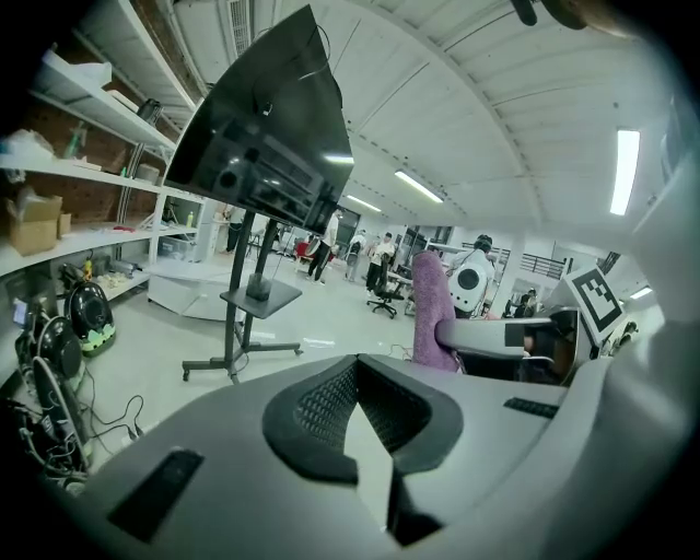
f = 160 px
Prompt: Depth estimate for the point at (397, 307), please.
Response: 3.81 meters

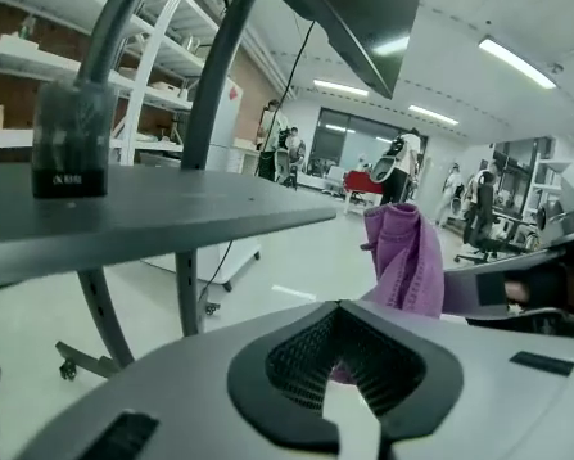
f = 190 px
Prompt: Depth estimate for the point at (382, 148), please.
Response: 4.83 meters

